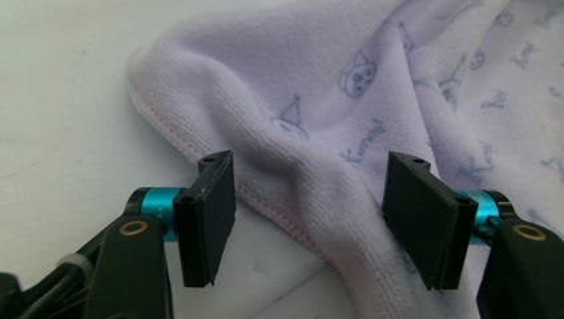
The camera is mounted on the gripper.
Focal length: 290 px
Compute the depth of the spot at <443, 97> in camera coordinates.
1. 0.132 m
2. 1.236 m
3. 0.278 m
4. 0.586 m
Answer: 1.
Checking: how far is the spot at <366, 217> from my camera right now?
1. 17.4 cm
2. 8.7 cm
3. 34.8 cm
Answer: 2.
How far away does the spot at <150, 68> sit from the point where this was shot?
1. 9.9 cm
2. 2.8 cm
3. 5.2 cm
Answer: 1.
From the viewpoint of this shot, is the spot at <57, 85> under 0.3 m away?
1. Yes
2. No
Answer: 1.
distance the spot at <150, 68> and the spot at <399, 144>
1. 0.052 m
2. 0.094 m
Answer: 2.
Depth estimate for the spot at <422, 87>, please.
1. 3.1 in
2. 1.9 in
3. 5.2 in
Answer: 3.
